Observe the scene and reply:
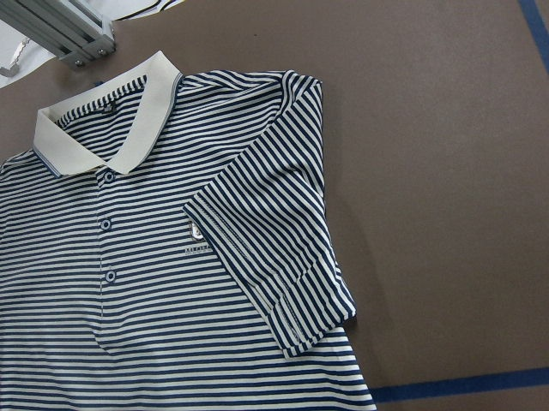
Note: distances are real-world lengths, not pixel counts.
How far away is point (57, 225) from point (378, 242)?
325 millimetres

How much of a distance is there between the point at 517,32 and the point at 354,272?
21.9 cm

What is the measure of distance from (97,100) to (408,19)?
317 millimetres

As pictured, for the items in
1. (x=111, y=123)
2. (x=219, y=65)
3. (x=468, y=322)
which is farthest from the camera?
(x=111, y=123)

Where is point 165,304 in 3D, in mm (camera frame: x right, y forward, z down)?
(-97, 347, 88)

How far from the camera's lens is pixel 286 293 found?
0.299 metres

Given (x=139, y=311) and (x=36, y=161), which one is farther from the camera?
(x=36, y=161)

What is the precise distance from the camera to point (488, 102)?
293mm

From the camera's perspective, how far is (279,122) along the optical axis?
0.338 m

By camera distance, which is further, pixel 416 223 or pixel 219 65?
pixel 219 65

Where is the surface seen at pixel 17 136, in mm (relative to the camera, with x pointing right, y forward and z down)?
(-306, 470, -81)

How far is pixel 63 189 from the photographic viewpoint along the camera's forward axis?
419 millimetres

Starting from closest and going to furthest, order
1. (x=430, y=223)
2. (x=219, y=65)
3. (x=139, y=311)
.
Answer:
(x=430, y=223), (x=139, y=311), (x=219, y=65)

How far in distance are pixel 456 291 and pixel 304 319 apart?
0.352 feet

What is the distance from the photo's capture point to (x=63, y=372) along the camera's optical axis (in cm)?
36.6

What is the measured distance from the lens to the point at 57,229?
1.349 ft

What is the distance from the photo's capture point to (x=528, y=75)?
287 mm

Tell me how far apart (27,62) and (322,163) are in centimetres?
60.3

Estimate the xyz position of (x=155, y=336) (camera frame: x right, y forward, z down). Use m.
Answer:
(-0.103, 0.341, 0.114)

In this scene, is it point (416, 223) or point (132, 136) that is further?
point (132, 136)

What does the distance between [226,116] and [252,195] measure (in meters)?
0.085

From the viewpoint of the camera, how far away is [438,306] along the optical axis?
27.4 cm

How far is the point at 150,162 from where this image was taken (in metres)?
0.387
